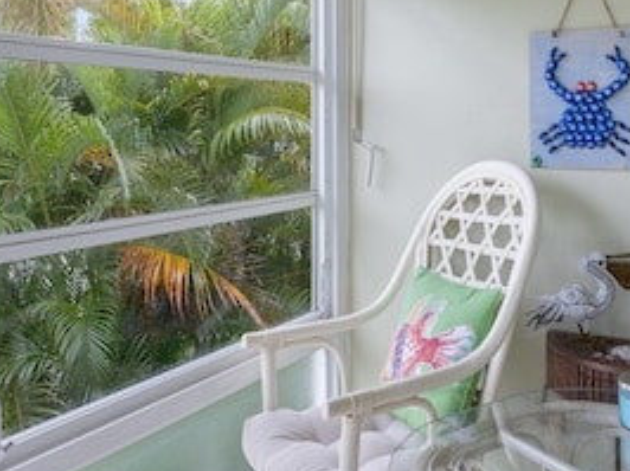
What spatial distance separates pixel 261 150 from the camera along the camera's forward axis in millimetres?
2273

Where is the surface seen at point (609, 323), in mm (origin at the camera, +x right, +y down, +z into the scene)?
(887, 261, 1931)

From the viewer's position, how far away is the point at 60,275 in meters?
1.74

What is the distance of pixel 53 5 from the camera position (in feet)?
5.40

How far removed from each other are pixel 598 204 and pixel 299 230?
3.42 ft

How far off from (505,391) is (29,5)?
178 centimetres

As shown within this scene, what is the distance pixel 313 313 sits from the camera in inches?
99.2

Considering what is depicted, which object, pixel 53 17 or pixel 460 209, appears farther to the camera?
pixel 460 209

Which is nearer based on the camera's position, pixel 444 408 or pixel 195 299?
pixel 444 408

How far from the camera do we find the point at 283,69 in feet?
7.48

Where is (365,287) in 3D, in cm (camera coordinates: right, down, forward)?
(21, 18, 253)

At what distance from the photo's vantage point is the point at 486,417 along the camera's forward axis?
162cm

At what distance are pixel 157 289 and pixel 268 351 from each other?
14.1 inches

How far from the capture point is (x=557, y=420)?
1.57m

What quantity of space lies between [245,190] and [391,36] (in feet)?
2.47

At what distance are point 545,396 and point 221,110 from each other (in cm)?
126

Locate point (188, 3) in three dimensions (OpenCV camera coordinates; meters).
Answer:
(-0.36, -0.69, 1.98)

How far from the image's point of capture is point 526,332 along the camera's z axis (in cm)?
214

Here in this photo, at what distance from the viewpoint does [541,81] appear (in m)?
1.98

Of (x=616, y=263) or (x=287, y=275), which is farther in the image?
(x=287, y=275)

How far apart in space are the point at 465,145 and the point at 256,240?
0.76 meters
